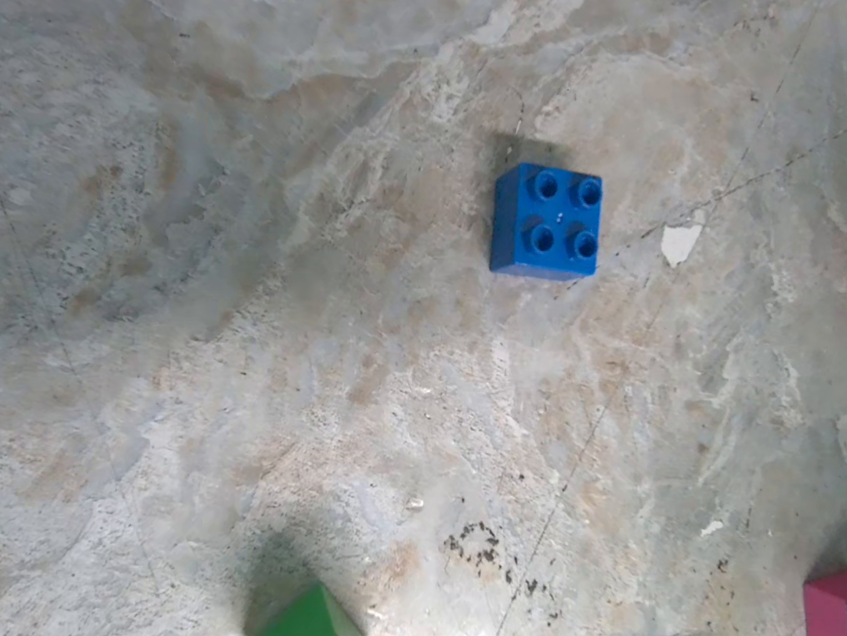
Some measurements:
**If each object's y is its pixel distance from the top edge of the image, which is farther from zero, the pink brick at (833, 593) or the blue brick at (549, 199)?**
the pink brick

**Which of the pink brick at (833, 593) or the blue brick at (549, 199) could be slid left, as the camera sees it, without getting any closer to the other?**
the blue brick

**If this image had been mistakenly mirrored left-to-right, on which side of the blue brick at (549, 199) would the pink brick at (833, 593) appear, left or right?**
left

